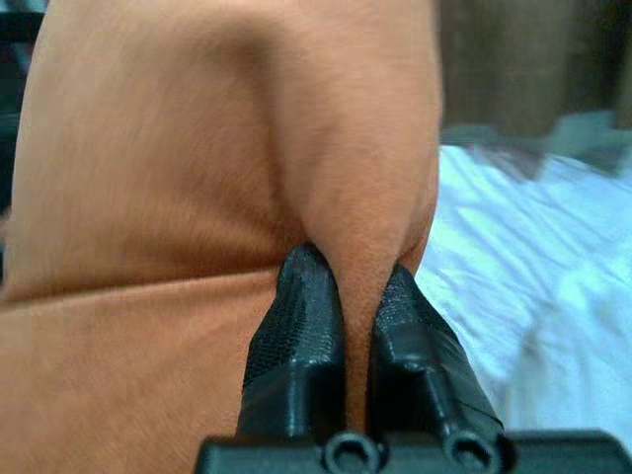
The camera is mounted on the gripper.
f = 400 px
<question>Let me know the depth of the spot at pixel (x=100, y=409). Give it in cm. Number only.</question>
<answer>9.3</answer>
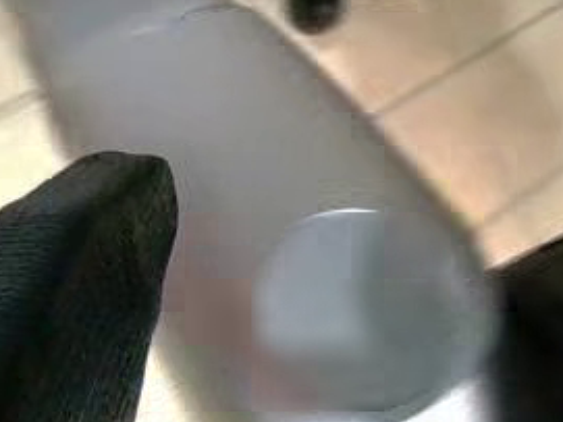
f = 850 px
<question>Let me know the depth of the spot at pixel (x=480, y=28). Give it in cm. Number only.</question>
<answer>83.1</answer>
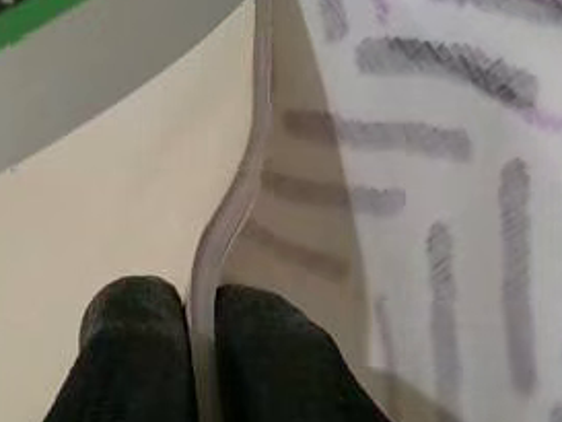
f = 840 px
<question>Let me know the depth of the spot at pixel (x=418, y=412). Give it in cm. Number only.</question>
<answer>11.6</answer>
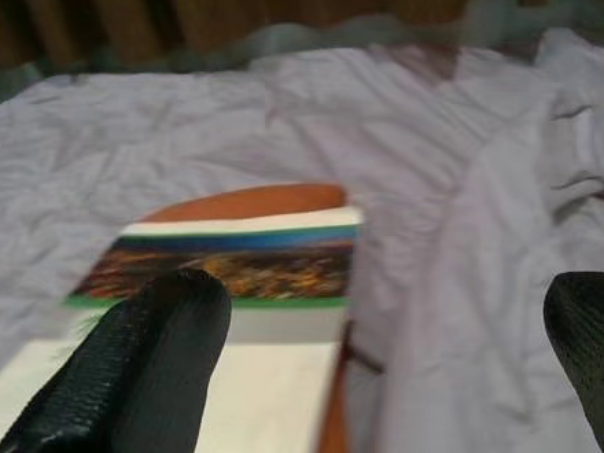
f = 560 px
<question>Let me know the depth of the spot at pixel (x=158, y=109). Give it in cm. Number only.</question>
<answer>96.6</answer>
